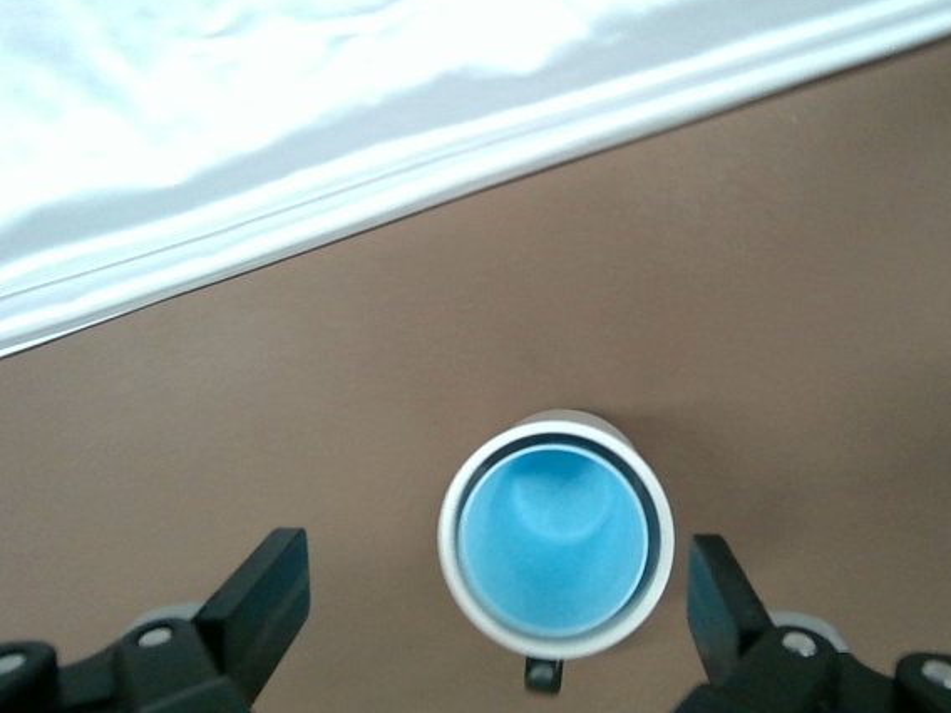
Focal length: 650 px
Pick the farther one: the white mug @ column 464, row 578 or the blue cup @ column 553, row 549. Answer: Comparing the white mug @ column 464, row 578 with the blue cup @ column 553, row 549, the object at greater depth is the blue cup.
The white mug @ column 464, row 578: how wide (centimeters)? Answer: The physical width of the white mug @ column 464, row 578 comes out to 9.5 cm.
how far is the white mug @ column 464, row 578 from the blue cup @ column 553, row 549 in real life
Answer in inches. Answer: As the crow flies, the blue cup @ column 553, row 549 to the white mug @ column 464, row 578 is 2.9 in.
